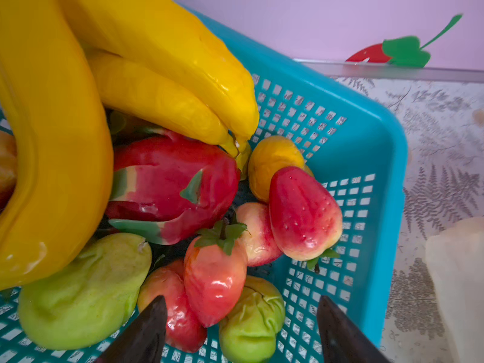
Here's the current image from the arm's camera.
Question: Does the green pear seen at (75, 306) appear somewhere other than left of the photo's centre?
Answer: no

Question: Which side edge of the frame is the green pear farthest from: left or right?
Answer: right

